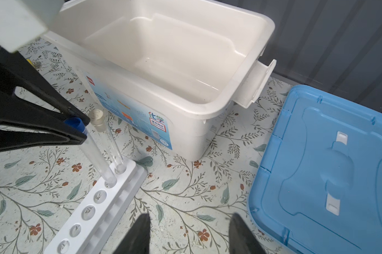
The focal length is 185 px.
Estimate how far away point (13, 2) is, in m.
0.074
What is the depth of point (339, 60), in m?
0.412
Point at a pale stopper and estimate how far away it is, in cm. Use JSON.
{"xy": [97, 116], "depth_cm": 19.3}
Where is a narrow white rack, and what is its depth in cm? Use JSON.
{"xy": [95, 214], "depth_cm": 24.4}
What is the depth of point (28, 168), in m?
0.330
